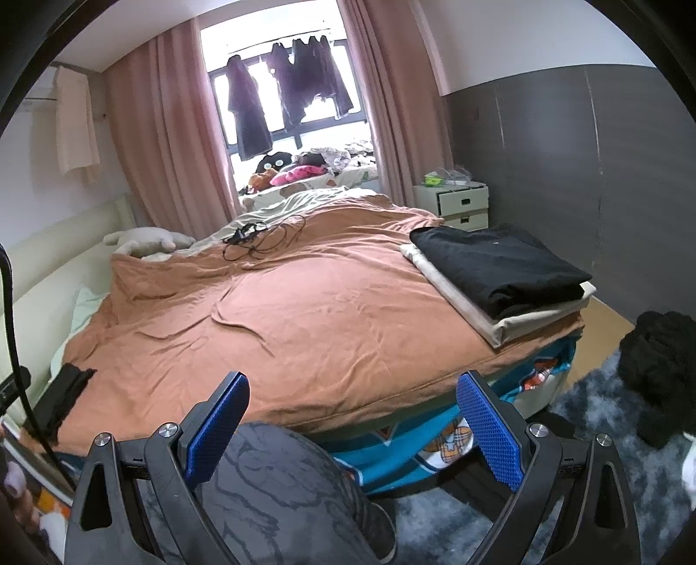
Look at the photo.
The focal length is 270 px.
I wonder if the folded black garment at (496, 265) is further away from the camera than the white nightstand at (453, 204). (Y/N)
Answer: N
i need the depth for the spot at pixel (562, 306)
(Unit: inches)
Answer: 15.1in
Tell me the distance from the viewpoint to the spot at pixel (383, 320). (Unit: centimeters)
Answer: 50.7cm
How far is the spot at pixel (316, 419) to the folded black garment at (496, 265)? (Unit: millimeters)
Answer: 396mm
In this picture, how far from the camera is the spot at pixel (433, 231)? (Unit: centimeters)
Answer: 60.6cm
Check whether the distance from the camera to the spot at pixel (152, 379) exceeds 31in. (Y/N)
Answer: N
